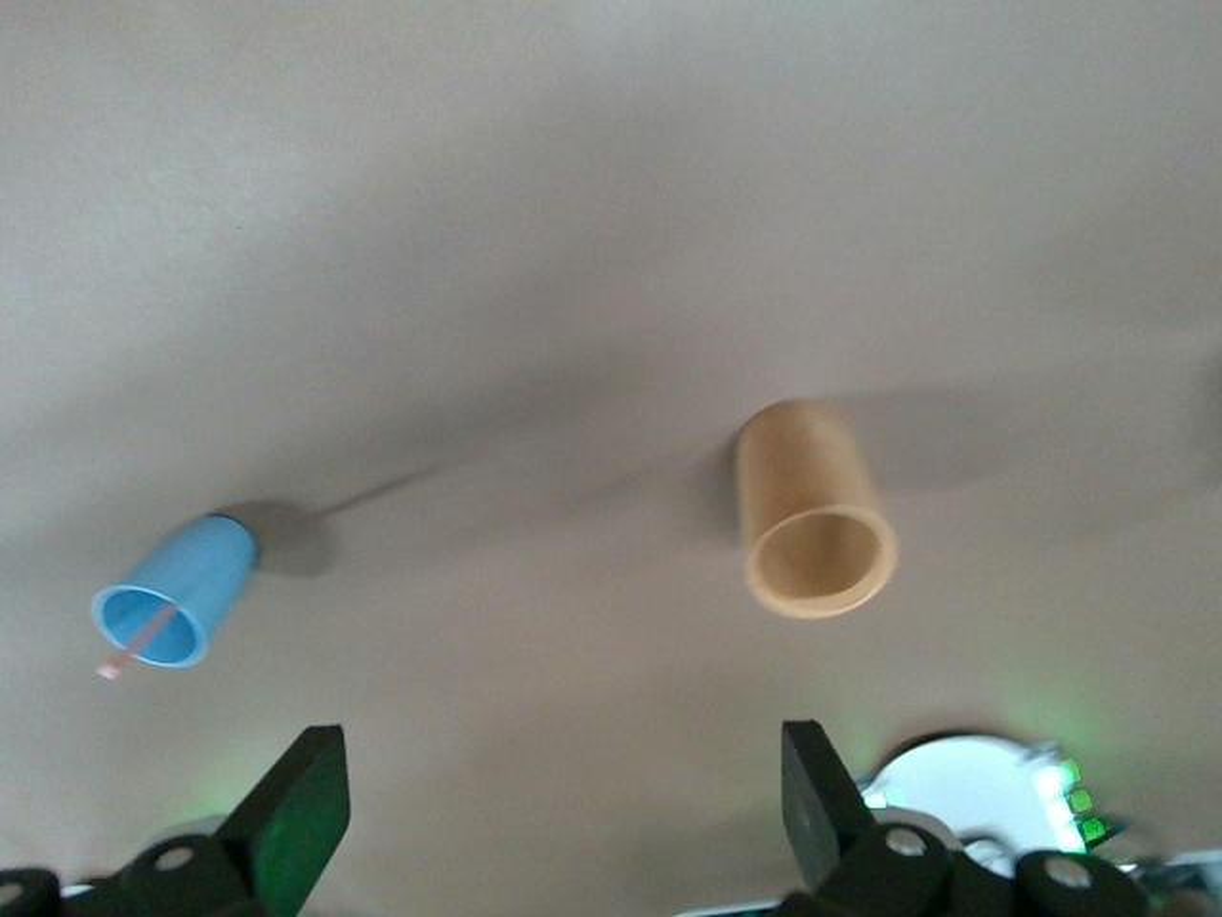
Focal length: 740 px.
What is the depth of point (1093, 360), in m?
0.47
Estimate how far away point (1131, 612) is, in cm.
57.8
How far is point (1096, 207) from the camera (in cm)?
42.5
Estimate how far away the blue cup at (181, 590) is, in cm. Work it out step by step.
Real span ~ 7.3 cm
Edges: (153, 554), (215, 632)
Apparent span = sqrt((215 - 153)**2 + (632 - 554)**2) = 100 px
Distance = focal length * real span / apparent span = 740 * 7.3 / 100 = 54.0 cm
